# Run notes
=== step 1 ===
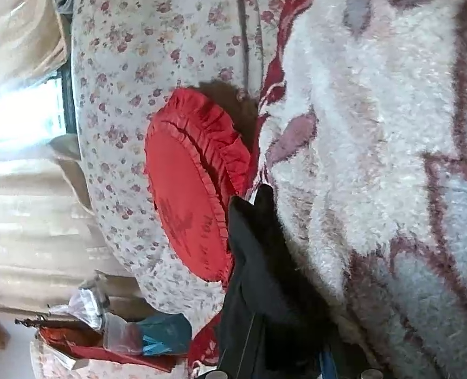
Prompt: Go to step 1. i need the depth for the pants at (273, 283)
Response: Maybe 11.6cm.

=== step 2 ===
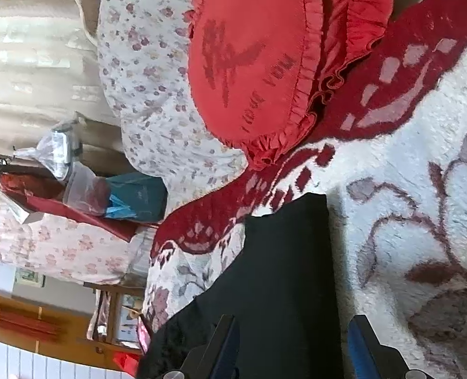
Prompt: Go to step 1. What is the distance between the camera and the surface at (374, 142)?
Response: It's 8.1cm away.

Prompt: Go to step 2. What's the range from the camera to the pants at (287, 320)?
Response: Roughly 15.8cm from the viewpoint.

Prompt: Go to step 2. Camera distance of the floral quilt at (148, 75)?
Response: 67.0cm.

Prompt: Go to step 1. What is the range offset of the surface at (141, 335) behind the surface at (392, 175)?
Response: Close to 108.0cm.

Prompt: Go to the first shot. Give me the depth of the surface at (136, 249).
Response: About 92.9cm.

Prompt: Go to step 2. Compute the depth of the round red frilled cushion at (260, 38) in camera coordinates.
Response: About 29.8cm.

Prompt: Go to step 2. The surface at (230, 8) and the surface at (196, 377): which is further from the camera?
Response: The surface at (230, 8) is more distant.

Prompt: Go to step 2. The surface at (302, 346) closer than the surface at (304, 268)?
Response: yes

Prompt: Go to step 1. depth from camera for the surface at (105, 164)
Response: It's about 75.3cm away.

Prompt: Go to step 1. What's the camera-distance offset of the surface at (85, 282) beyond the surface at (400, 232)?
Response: The gap is 125.6cm.

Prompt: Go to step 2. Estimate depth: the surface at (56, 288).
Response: 175.1cm or so.

